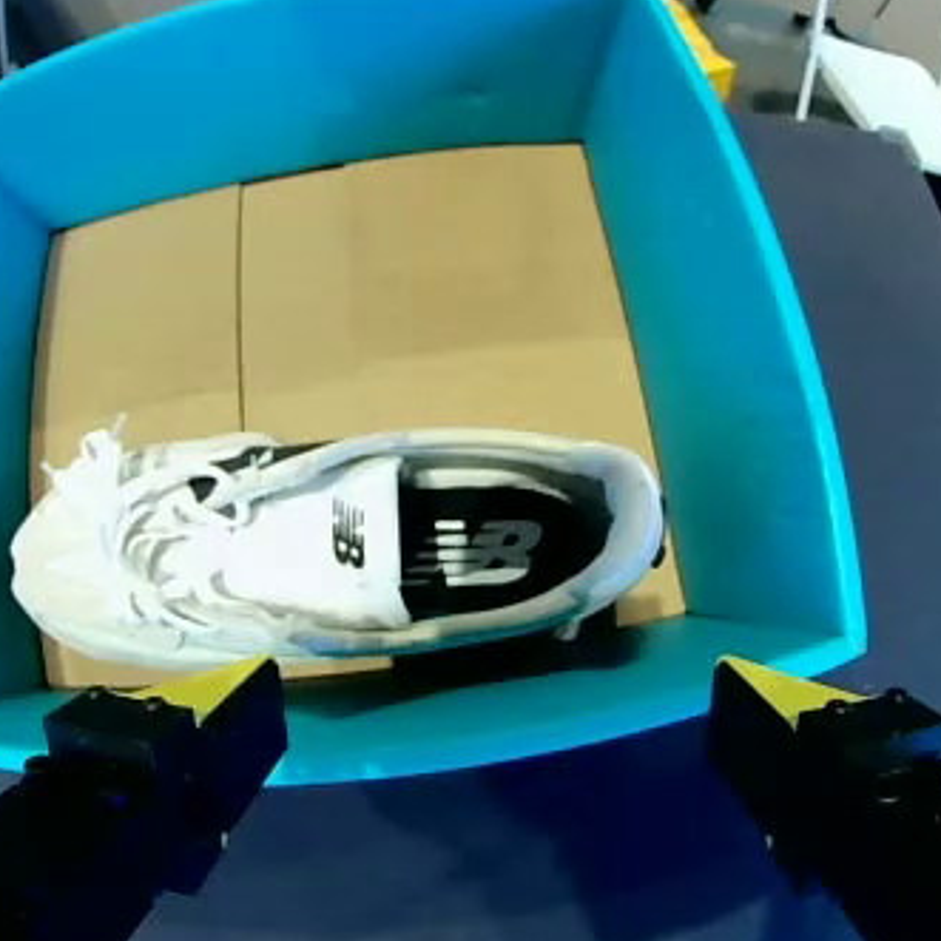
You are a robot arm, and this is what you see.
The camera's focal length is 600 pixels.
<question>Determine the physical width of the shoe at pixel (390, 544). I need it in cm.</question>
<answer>6.8cm.</answer>
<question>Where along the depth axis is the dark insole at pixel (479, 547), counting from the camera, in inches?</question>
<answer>9.6in.</answer>
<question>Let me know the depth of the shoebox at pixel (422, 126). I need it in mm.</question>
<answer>303mm.</answer>
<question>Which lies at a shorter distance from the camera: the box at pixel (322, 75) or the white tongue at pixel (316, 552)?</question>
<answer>The white tongue.</answer>
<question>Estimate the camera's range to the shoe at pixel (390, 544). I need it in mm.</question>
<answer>175mm.</answer>
